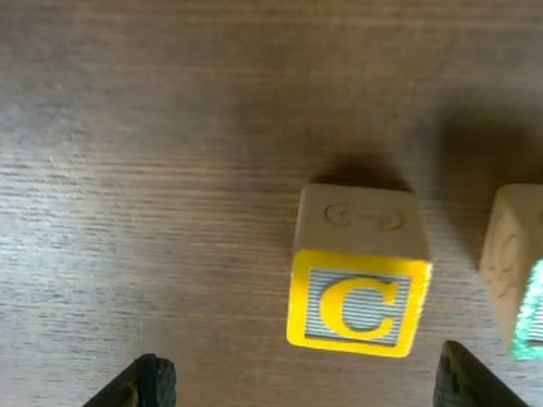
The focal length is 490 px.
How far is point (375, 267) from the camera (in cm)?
10.5
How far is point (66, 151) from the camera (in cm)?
13.1
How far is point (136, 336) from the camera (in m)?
0.166
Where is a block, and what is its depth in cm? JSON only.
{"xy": [361, 249], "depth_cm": 10.5}
